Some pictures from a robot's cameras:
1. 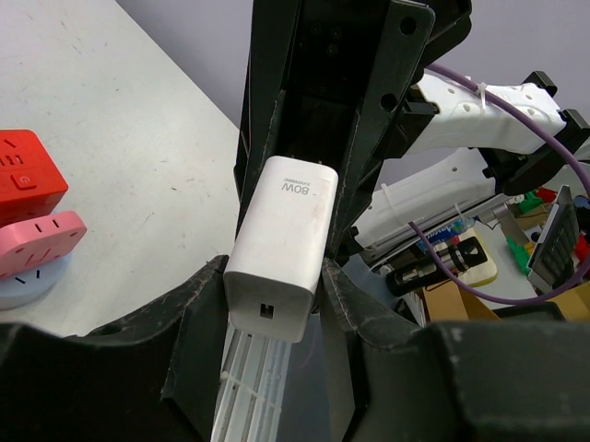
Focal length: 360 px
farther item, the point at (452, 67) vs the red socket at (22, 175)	The point at (452, 67)
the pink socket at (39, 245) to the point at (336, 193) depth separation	4.0 in
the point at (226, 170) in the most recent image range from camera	24.6 in
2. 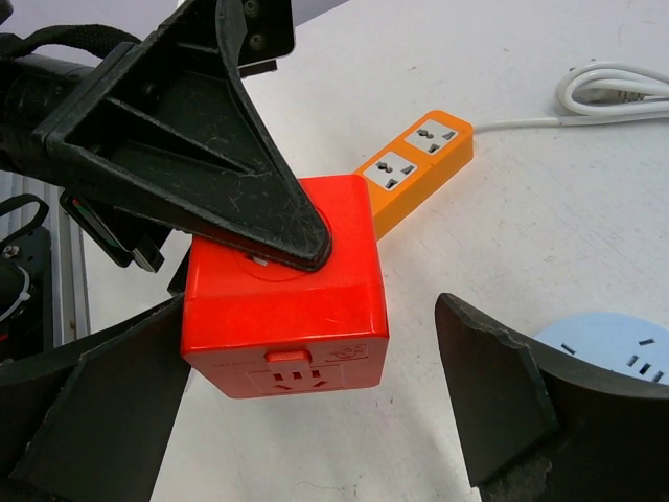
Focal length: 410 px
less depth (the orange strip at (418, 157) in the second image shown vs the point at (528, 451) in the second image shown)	The point at (528, 451) in the second image shown
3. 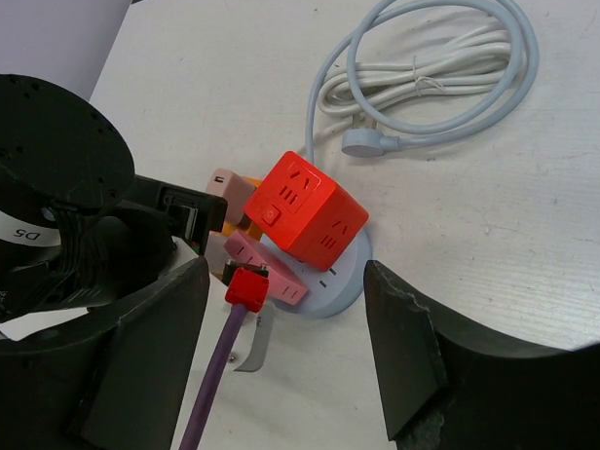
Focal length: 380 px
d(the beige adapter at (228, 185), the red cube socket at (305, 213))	3.9 in
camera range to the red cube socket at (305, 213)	10.2 in
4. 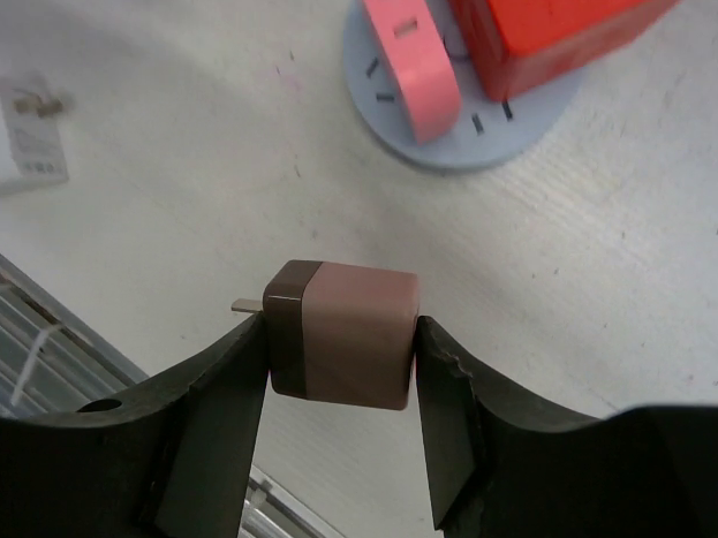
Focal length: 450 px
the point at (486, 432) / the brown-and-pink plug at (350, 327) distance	2.6 in
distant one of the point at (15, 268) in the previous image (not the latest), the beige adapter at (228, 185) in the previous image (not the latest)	The beige adapter at (228, 185) in the previous image (not the latest)
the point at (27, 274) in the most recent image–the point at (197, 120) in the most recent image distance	6.1 in
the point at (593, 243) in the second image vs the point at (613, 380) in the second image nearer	The point at (613, 380) in the second image
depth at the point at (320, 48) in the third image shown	17.0 in
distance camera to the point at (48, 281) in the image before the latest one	7.0 in
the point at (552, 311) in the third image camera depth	9.4 in
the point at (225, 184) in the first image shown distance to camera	23.7 in
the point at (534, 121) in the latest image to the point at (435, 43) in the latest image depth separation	1.9 in
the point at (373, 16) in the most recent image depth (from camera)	5.3 in
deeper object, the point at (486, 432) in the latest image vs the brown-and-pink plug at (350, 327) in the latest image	The brown-and-pink plug at (350, 327) in the latest image
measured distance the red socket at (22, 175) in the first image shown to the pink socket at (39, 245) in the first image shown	2.0 in
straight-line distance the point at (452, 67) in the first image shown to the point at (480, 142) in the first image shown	13.9 in
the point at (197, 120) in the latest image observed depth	9.6 in
